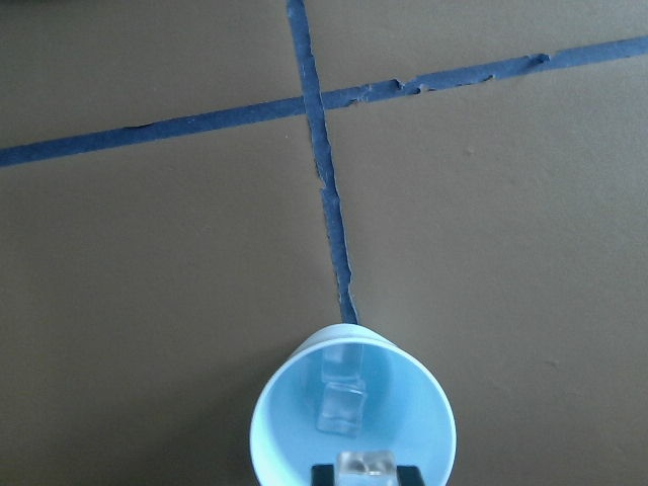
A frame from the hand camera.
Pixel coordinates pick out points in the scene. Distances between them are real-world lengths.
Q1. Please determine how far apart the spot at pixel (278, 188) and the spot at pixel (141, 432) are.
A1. Straight line: 15.5 cm.

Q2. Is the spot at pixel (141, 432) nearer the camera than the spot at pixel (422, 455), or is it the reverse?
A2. It's the spot at pixel (422, 455).

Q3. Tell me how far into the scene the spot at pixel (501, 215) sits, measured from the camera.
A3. Estimated at 25.7 cm.

